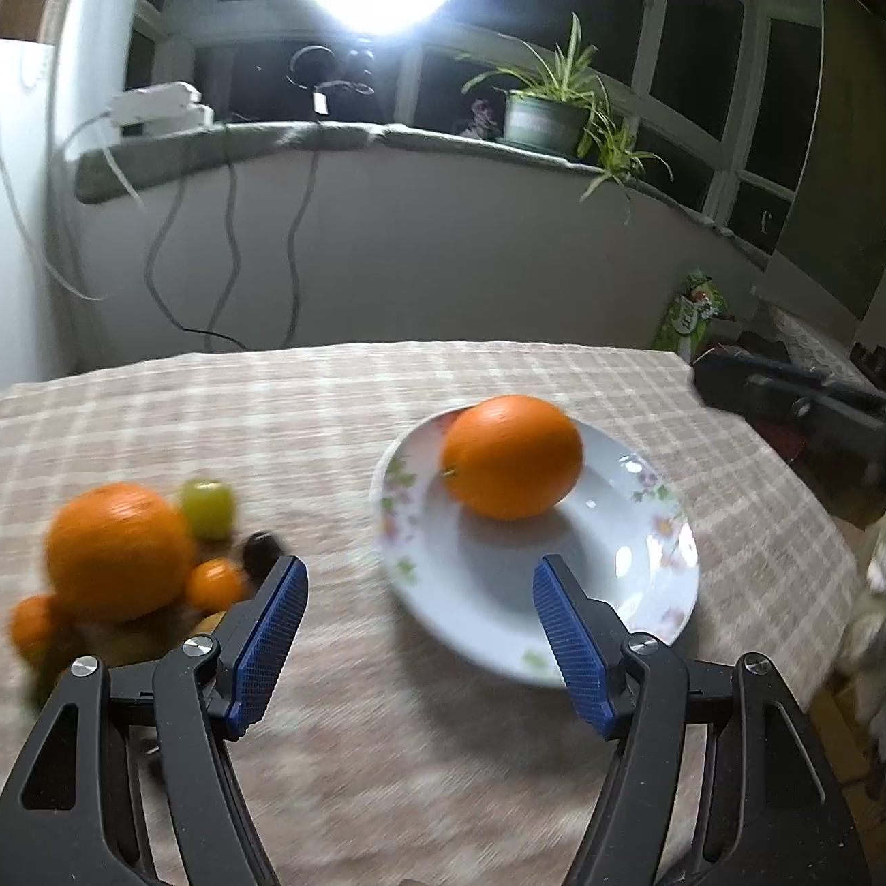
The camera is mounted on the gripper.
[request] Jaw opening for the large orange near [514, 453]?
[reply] Around 73 millimetres
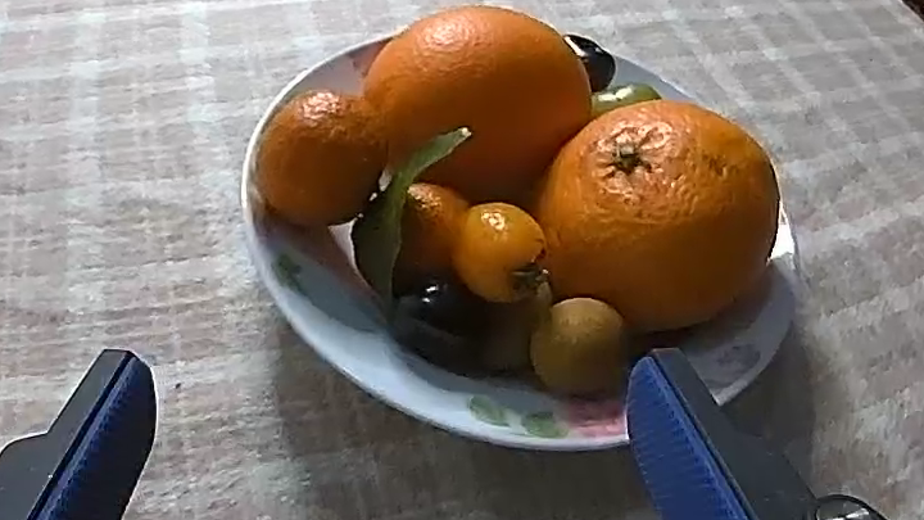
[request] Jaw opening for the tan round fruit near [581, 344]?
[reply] Around 26 millimetres
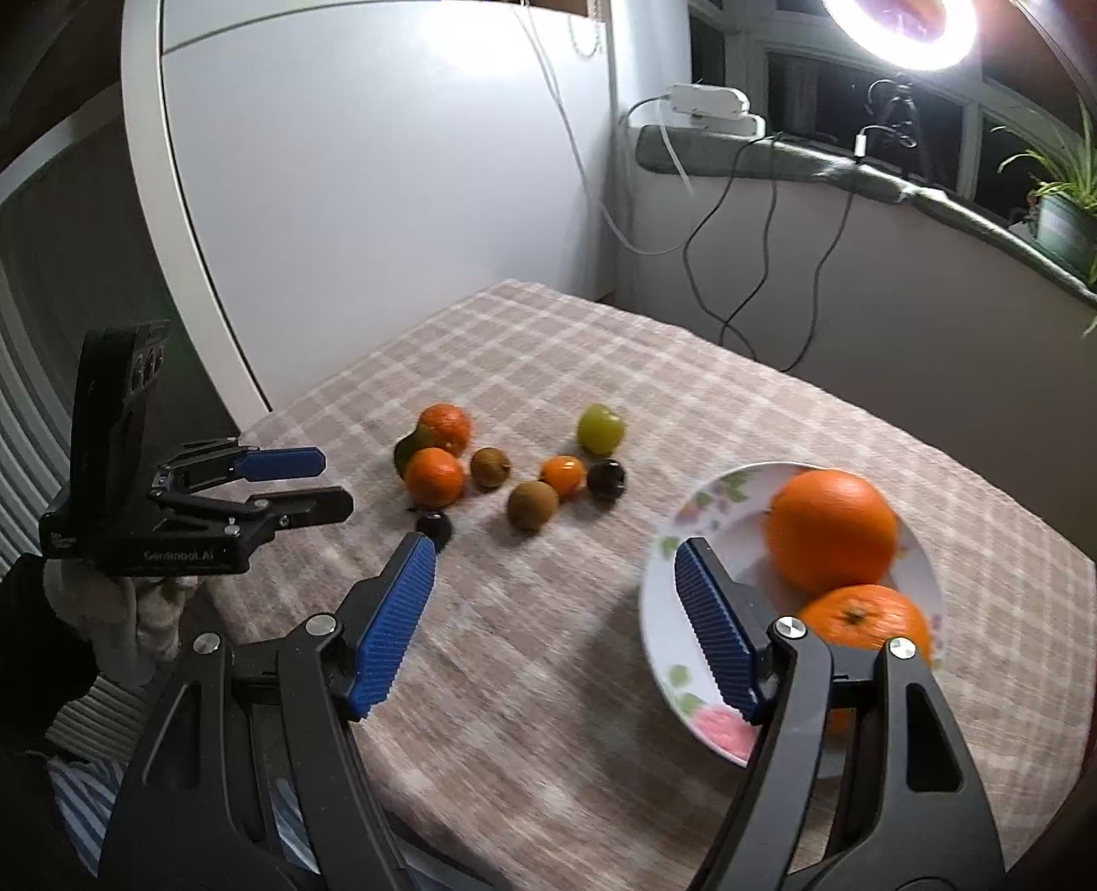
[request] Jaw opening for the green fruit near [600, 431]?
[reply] Around 30 millimetres
